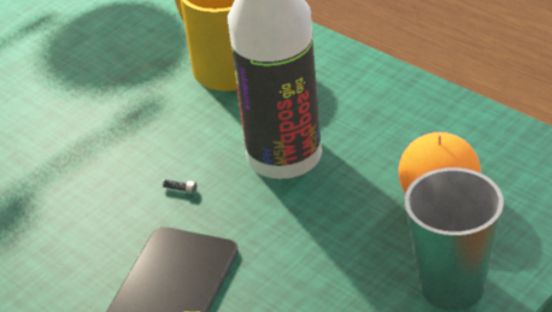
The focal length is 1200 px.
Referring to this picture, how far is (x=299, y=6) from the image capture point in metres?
0.967

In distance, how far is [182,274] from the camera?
970 mm

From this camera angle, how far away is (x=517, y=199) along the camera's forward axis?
1015 mm

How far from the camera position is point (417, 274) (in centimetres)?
93.6

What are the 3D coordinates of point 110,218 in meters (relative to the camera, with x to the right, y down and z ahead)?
(-0.143, 0.054, 1.038)

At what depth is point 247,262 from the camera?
3.235 feet

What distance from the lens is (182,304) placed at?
0.946 m

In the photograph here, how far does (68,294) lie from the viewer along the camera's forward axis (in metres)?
0.975

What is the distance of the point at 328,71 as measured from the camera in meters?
1.168

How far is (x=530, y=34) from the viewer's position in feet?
8.538
